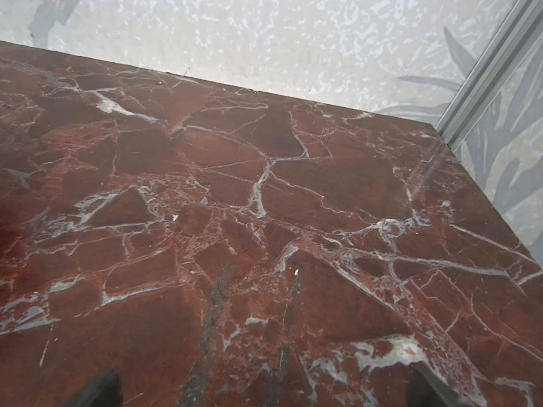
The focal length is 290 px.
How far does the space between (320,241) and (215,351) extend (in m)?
0.119

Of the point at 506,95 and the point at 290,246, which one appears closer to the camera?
the point at 290,246

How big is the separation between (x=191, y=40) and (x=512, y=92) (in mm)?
432

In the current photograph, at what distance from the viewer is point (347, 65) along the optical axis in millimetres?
427

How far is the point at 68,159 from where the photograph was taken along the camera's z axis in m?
0.242

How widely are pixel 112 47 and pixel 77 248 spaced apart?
317mm

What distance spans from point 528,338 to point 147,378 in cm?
27.1

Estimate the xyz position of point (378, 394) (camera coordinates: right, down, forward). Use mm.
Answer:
(63, 106, 170)

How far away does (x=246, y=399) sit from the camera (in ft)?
0.501

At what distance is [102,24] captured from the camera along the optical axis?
378 millimetres

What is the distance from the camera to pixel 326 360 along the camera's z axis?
177 mm

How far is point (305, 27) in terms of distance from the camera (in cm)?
39.5

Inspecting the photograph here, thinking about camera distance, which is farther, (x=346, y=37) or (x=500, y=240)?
(x=346, y=37)

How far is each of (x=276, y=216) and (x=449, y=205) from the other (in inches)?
7.95

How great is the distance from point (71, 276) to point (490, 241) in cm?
36.0

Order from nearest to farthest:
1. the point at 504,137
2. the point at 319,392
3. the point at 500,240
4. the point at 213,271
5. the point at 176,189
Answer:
the point at 319,392 → the point at 213,271 → the point at 176,189 → the point at 500,240 → the point at 504,137

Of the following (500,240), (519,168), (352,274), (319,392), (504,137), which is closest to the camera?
(319,392)

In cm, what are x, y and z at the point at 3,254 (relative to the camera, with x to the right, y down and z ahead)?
(-16.8, 3.0, 17.4)

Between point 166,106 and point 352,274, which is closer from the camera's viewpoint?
point 352,274

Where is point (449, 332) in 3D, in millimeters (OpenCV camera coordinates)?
(127, 88, 211)

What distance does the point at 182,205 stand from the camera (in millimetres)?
236

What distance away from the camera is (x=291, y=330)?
185 millimetres

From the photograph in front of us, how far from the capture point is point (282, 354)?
0.173 meters
